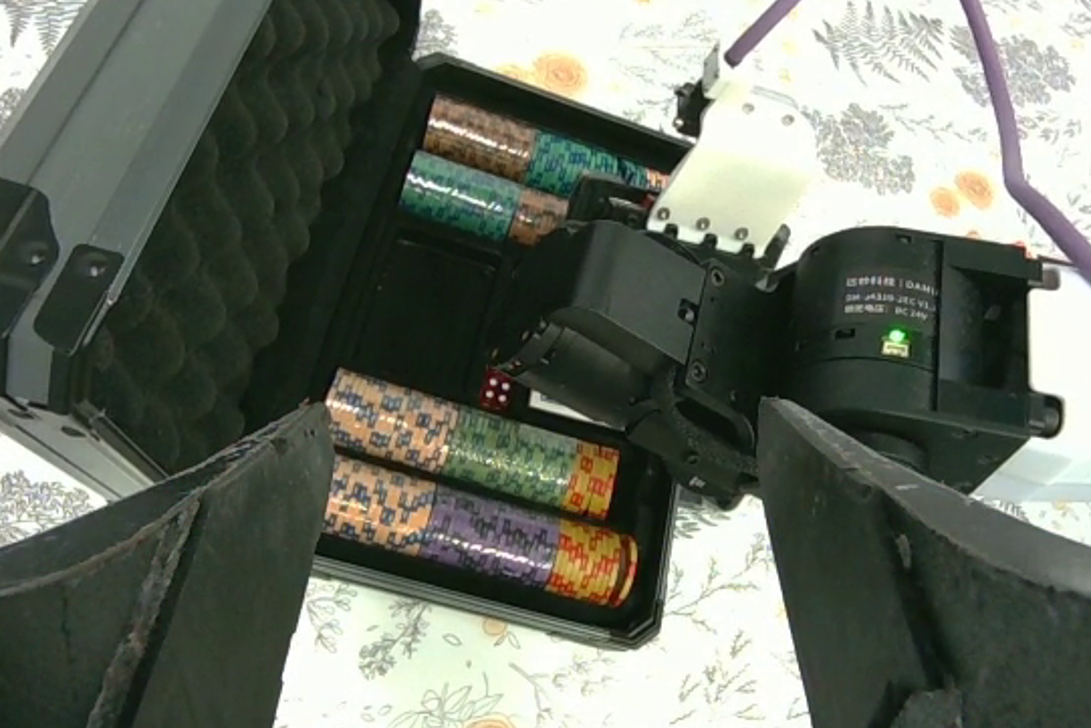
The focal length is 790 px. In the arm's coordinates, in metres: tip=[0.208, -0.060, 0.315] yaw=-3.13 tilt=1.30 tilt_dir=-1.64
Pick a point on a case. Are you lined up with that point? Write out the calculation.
Case: at (174, 245)
Going straight down, the gripper lands at: (407, 577)
Gap right in the picture ≈ -0.096 m
Gap up in the picture ≈ 0.083 m
Picture right, in the arm's axes = (cos(yaw), sin(yaw)) = (cos(-3.13), sin(-3.13)) = (-1.000, -0.012)
Picture up, in the arm's axes = (-sin(yaw), cos(yaw)) = (0.012, -1.000)
Move = gap right * picture right + gap up * picture up = -0.096 * (-1.000, -0.012) + 0.083 * (0.012, -1.000) = (0.097, -0.082) m
New position = tip + move = (0.208, -0.060) + (0.097, -0.082) = (0.305, -0.142) m
Distance to move = sqrt(0.097^2 + (-0.082)^2) = 0.127 m
Lined up (within 0.02 m)? 0.127 >= 0.02, so no
